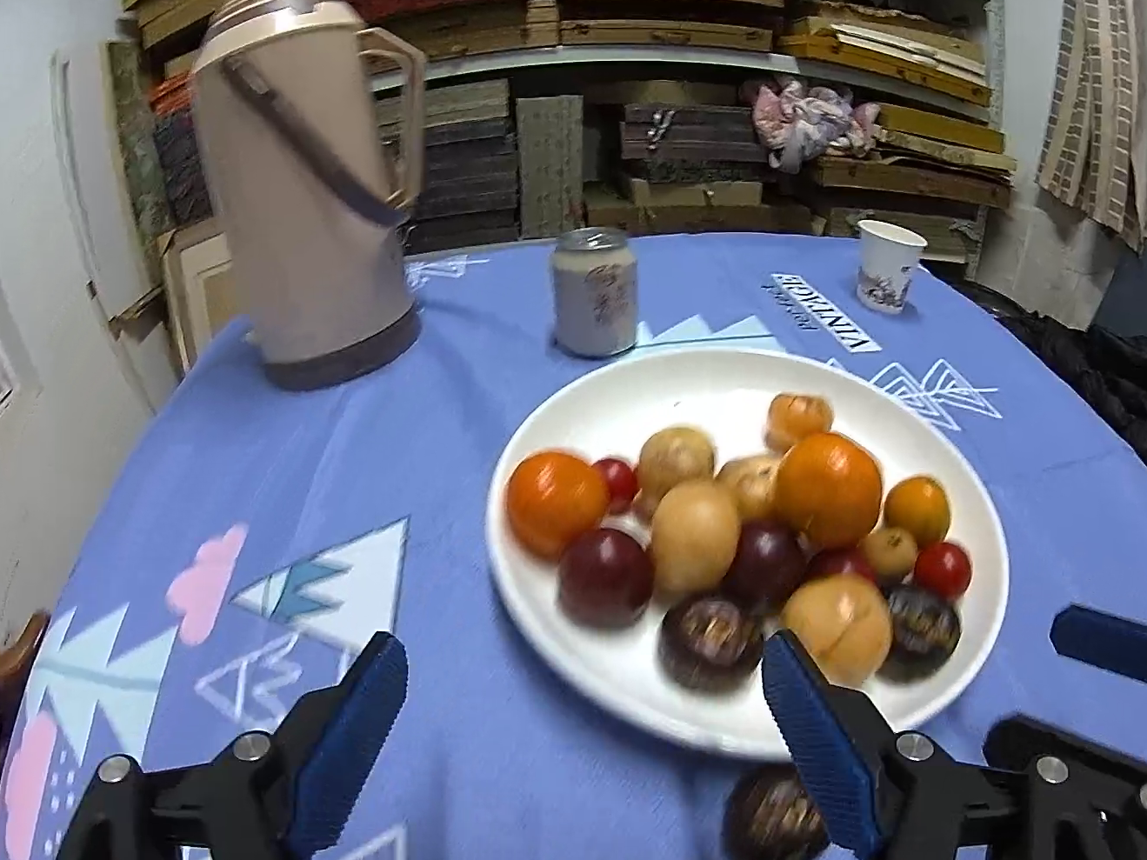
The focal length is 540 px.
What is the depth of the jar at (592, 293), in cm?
39.4
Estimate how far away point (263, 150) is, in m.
0.270
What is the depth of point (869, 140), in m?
1.024
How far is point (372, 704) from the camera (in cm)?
9.5
